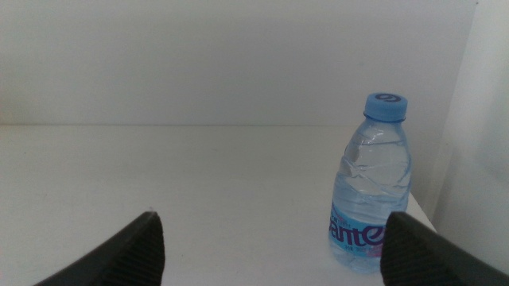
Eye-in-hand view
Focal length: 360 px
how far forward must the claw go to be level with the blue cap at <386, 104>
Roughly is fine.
7 in
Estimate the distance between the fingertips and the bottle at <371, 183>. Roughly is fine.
8 in
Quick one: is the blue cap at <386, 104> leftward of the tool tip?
no
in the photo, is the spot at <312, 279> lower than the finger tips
yes
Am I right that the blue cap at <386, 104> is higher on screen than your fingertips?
yes
